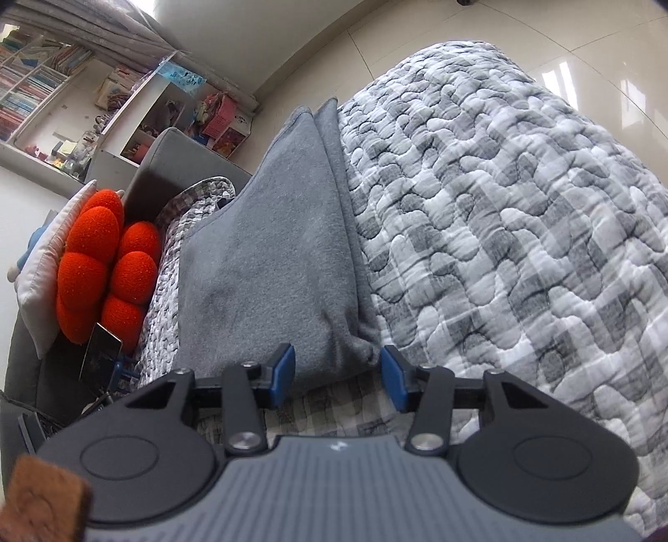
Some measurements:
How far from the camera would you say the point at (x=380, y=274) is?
I'd say 18.6 centimetres.
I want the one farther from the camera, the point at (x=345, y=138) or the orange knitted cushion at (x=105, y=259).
I'd go with the orange knitted cushion at (x=105, y=259).
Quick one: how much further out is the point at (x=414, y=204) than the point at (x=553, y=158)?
About 5.7 centimetres.
